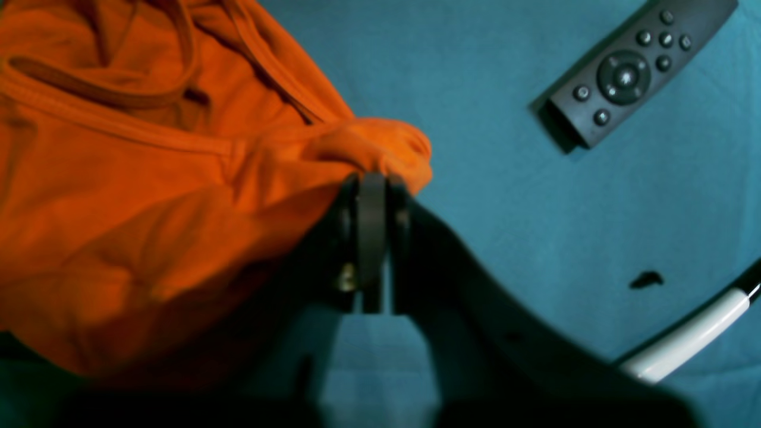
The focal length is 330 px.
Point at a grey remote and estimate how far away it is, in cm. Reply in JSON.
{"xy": [640, 60], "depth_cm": 17.8}
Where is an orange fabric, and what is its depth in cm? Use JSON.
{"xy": [186, 140], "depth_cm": 14.7}
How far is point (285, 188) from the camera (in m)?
0.142
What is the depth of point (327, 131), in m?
0.150
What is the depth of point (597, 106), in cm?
17.9
